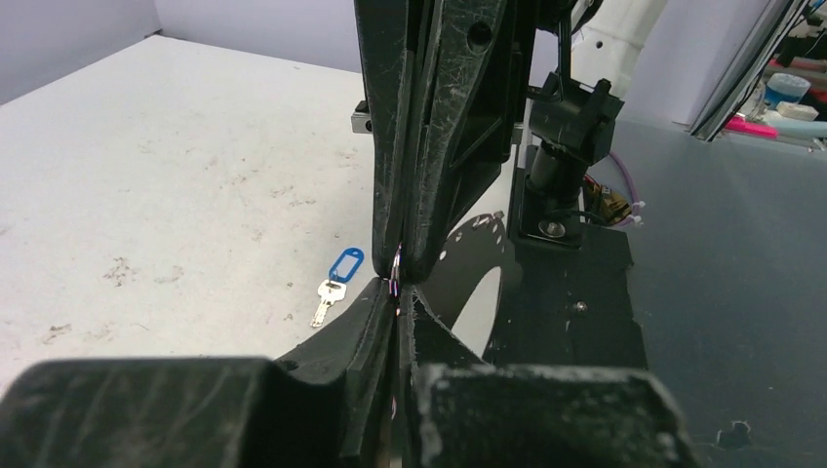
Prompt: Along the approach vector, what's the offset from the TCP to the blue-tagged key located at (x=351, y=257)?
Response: I'd say 17.4 centimetres.

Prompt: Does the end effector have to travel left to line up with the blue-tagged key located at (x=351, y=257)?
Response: yes

